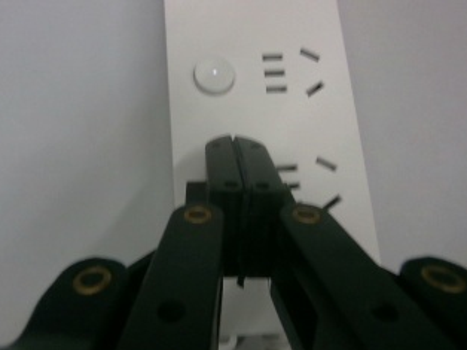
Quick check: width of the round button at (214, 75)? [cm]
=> 1.4 centimeters
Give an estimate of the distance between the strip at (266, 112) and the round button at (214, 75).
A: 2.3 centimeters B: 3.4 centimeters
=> A
